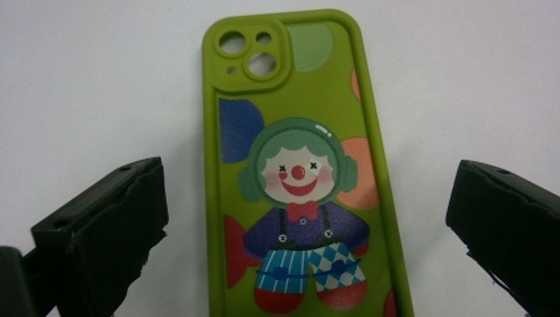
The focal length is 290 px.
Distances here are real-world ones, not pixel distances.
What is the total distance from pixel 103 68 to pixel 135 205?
103 mm

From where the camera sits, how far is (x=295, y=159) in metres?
0.118

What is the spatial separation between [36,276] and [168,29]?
130 millimetres

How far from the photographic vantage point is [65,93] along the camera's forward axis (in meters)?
0.140

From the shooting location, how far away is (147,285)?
11.8 cm

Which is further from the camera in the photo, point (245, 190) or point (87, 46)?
point (87, 46)

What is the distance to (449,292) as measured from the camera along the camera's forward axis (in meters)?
0.116

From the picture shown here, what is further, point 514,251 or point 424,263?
point 424,263

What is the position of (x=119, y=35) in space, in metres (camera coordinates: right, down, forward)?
(-0.082, -0.064, 0.147)

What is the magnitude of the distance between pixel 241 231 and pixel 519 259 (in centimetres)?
8.5

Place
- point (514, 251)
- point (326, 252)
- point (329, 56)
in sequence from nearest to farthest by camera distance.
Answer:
point (514, 251)
point (326, 252)
point (329, 56)

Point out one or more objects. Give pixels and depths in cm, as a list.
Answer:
- green case [300, 178]: 11.6 cm

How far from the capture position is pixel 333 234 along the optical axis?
0.363 ft

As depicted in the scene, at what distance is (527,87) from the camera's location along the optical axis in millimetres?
137

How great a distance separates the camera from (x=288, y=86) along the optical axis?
127 millimetres

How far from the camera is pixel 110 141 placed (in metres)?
0.133

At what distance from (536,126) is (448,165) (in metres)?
0.048

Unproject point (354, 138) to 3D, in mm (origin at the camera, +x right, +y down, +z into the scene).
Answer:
(32, -9, 120)
